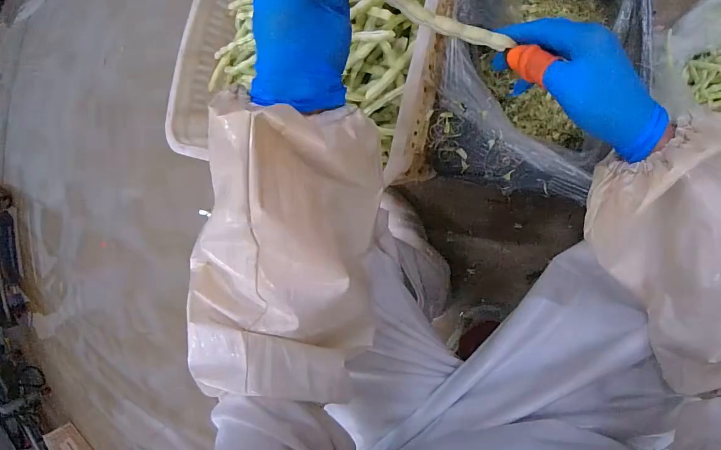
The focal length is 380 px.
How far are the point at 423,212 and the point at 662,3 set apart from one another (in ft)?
2.19

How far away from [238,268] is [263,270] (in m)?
0.02

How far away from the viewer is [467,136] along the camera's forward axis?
0.47 m

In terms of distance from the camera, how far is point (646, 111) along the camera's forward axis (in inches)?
7.44

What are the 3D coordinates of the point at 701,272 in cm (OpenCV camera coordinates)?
(23.2, 4.2, 18.5)

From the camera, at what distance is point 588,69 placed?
20.1cm

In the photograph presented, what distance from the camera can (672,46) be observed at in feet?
1.46

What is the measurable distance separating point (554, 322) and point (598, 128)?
221mm

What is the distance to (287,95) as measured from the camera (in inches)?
8.71

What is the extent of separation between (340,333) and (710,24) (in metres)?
0.77

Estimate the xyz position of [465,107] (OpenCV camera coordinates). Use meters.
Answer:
(0.133, -0.153, 0.463)

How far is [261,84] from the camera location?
0.22 meters

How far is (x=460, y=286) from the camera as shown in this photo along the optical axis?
2.359ft

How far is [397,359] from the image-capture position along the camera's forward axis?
387mm

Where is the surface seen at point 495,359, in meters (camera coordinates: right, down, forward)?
(0.133, 0.143, 0.362)

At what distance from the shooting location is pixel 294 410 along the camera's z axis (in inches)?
9.92
